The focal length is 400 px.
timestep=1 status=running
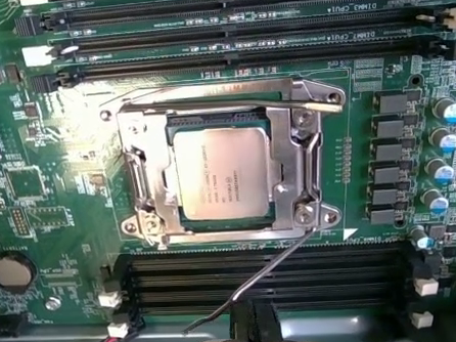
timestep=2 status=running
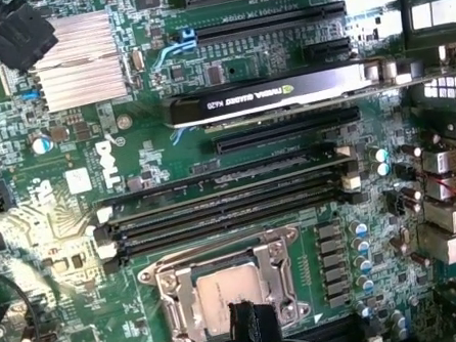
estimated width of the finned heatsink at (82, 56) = 0.041 m
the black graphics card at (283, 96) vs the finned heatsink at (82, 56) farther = the finned heatsink
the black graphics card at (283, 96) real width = 0.014 m
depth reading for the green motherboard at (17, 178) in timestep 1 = 0.188 m
